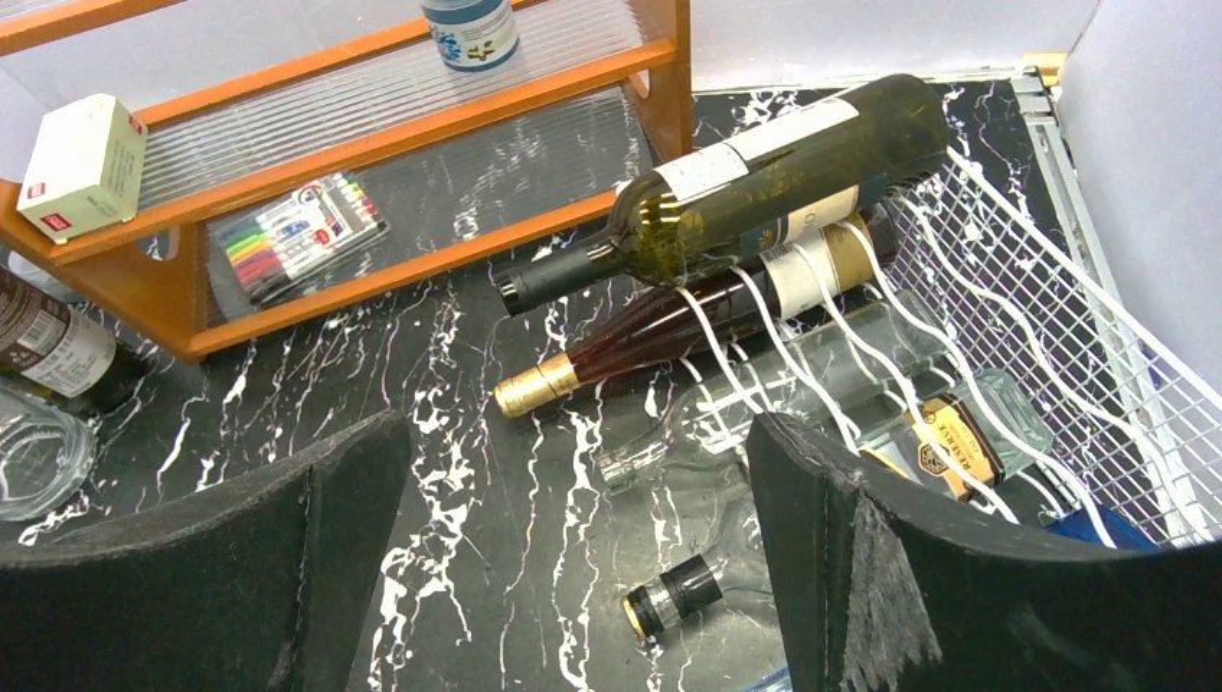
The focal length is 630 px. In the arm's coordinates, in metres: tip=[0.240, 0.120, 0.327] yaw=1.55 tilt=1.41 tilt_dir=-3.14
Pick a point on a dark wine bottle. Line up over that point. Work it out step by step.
Dark wine bottle: pixel (859, 144)
Where the gripper would land: (661, 603)
Offset right in the image ≈ 0.139 m
Offset up in the image ≈ 0.232 m
Image right, in the arm's axes = (cos(yaw), sin(yaw)) = (cos(1.55), sin(1.55)) = (0.021, 1.000)
Image up, in the arm's axes = (-sin(yaw), cos(yaw)) = (-1.000, 0.021)
Move = offset right × image right + offset up × image up = 0.139 × (0.021, 1.000) + 0.232 × (-1.000, 0.021) = (-0.229, 0.144) m
Target = tip + move = (0.240, 0.120) + (-0.229, 0.144) = (0.011, 0.264) m
Distance to move = √((-0.229)² + 0.144²) = 0.271 m
Lined up to begin with (within 0.02 m)? 0.271 ≥ 0.02, so no
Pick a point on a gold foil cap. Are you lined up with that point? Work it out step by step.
Gold foil cap: pixel (545, 382)
Where the gripper would land: (661, 603)
Offset right in the image ≈ -0.078 m
Offset up in the image ≈ 0.158 m
Image right, in the arm's axes = (cos(yaw), sin(yaw)) = (cos(1.55), sin(1.55)) = (0.021, 1.000)
Image up, in the arm's axes = (-sin(yaw), cos(yaw)) = (-1.000, 0.021)
Move = offset right × image right + offset up × image up = -0.078 × (0.021, 1.000) + 0.158 × (-1.000, 0.021) = (-0.160, -0.075) m
Target = tip + move = (0.240, 0.120) + (-0.160, -0.075) = (0.080, 0.045) m
Distance to move = √((-0.160)² + (-0.075)²) = 0.177 m
Lined up (within 0.02 m)? 0.177 ≥ 0.02, so no
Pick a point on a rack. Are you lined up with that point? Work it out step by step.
Rack: pixel (362, 104)
Where the gripper would land: (661, 603)
Offset right in the image ≈ -0.208 m
Offset up in the image ≈ 0.358 m
Image right, in the arm's axes = (cos(yaw), sin(yaw)) = (cos(1.55), sin(1.55)) = (0.021, 1.000)
Image up, in the arm's axes = (-sin(yaw), cos(yaw)) = (-1.000, 0.021)
Move = offset right × image right + offset up × image up = -0.208 × (0.021, 1.000) + 0.358 × (-1.000, 0.021) = (-0.362, -0.200) m
Target = tip + move = (0.240, 0.120) + (-0.362, -0.200) = (-0.122, -0.080) m
Distance to move = √((-0.362)² + (-0.200)²) = 0.414 m
Lined up (within 0.02 m)? 0.414 ≥ 0.02, so no
